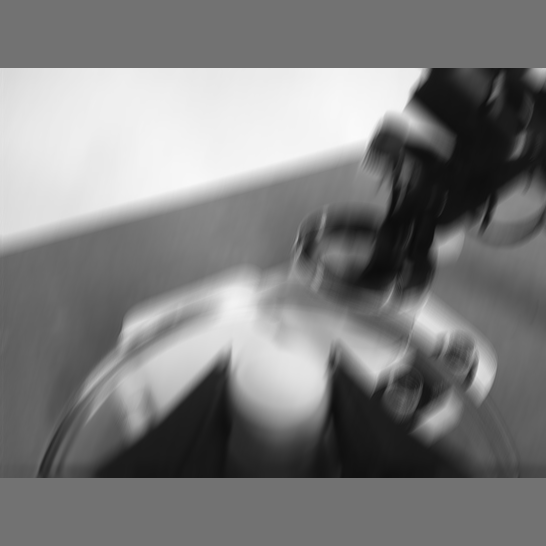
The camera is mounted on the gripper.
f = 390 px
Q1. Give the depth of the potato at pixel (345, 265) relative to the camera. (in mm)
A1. Around 423 mm

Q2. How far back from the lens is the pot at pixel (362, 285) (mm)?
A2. Around 420 mm

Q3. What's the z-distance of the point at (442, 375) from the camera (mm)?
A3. Around 155 mm

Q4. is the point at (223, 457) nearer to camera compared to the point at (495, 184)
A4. Yes

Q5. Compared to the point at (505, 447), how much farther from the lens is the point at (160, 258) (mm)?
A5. Around 482 mm

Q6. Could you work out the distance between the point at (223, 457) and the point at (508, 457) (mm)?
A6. Around 93 mm

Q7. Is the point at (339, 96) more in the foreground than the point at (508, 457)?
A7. No

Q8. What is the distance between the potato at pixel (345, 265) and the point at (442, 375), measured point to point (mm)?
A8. Around 273 mm

